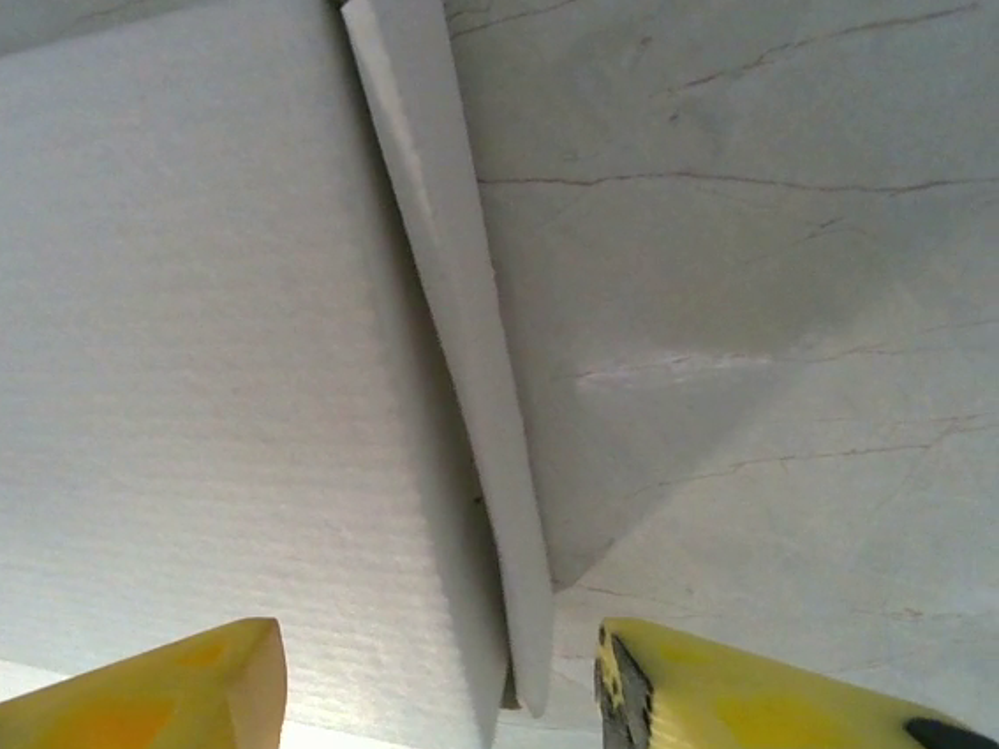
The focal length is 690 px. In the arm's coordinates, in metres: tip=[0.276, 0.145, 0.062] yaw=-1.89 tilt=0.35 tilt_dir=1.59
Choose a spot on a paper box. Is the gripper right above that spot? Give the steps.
Paper box: at (136, 321)
Going straight down, the gripper lands at: (489, 522)
Gap right in the image ≈ -0.056 m
Gap up in the image ≈ 0.032 m
Image right, in the arm's axes = (cos(yaw), sin(yaw)) = (cos(-1.89), sin(-1.89)) = (-0.314, -0.949)
Image up, in the arm's axes = (-sin(yaw), cos(yaw)) = (0.949, -0.314)
Move = gap right · image right + gap up · image up = -0.056 · (-0.314, -0.949) + 0.032 · (0.949, -0.314) = (0.048, 0.043) m
New position = tip + move = (0.276, 0.145) + (0.048, 0.043) = (0.324, 0.188) m
Distance to move = √(0.048² + 0.043²) = 0.064 m
Lined up (within 0.02 m)? 0.064 ≥ 0.02, so no
